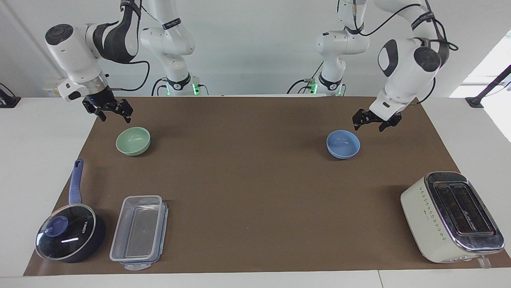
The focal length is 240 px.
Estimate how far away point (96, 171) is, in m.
0.981
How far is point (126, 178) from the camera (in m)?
0.969
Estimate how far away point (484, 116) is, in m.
1.216
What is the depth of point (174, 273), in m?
0.778
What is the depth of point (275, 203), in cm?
92.2
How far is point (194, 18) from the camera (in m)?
1.538
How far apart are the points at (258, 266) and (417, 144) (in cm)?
87.6
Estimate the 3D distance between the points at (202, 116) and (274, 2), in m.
0.865
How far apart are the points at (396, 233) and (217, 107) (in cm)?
90.9
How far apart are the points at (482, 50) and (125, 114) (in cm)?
241.2
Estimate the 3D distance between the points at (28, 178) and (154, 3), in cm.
85.4
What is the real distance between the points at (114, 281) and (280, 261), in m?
0.525
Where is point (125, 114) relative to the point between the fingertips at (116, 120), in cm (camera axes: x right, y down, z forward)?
5.5, -1.5, -4.6
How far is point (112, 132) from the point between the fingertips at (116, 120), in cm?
24.2
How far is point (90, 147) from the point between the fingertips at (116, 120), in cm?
26.8
